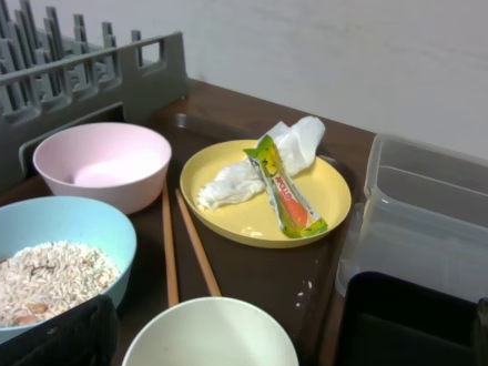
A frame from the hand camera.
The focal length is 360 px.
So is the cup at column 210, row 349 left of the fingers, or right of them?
Left.

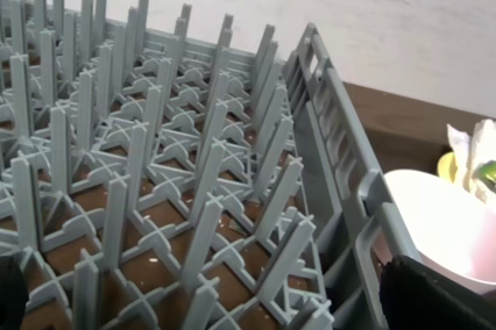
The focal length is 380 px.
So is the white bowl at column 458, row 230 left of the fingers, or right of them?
Right.

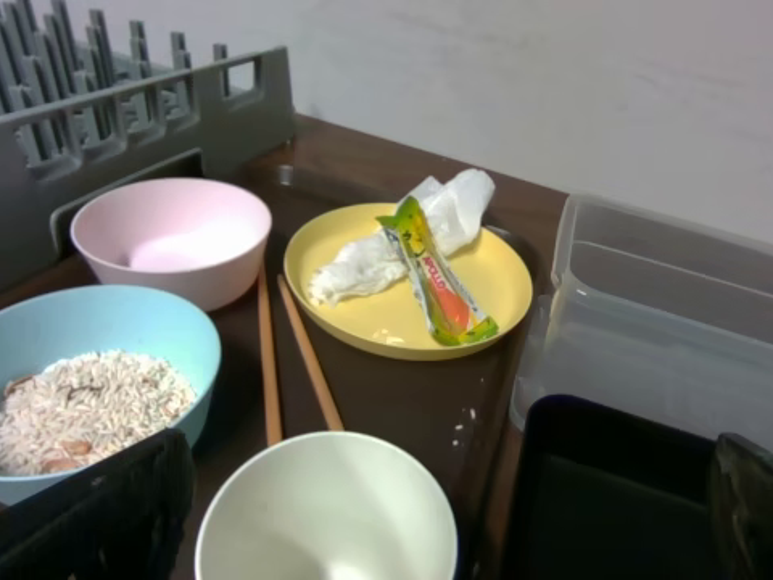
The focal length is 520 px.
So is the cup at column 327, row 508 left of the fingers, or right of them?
Left.

